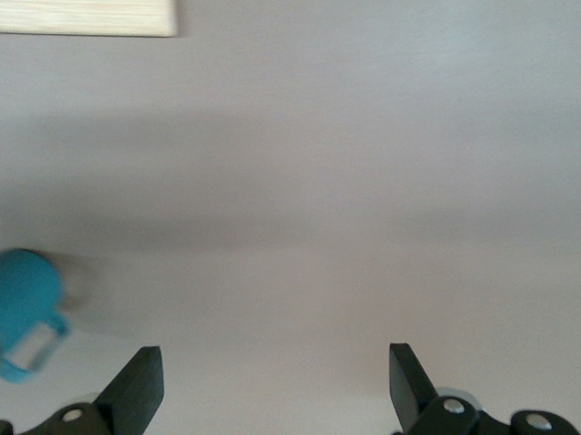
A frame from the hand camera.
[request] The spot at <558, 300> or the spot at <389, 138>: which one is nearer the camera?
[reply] spot at <389, 138>
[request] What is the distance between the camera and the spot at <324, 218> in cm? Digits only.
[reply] 38.2
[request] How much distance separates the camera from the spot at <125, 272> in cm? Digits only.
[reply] 39.9
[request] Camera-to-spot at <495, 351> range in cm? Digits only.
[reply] 43.6
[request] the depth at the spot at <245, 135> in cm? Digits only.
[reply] 35.5
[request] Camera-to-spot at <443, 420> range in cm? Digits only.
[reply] 9.7
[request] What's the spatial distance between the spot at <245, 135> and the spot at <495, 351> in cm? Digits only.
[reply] 36.9
